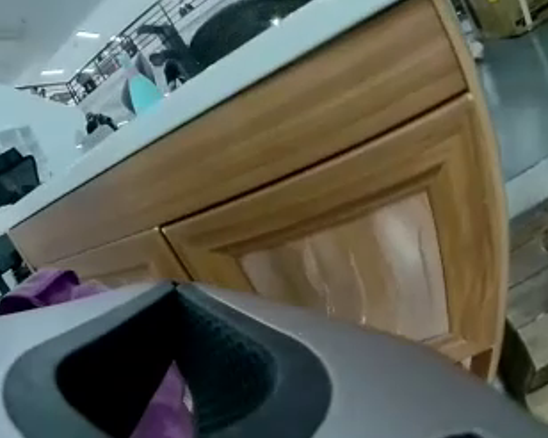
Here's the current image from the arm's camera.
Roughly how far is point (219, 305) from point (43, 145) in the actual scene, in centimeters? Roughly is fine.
475 cm
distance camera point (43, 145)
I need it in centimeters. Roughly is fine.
307 cm
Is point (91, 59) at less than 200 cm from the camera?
No
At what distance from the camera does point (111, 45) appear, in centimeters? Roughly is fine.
448 cm
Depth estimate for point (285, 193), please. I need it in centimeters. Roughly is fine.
21 cm
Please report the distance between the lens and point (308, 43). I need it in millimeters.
156 mm
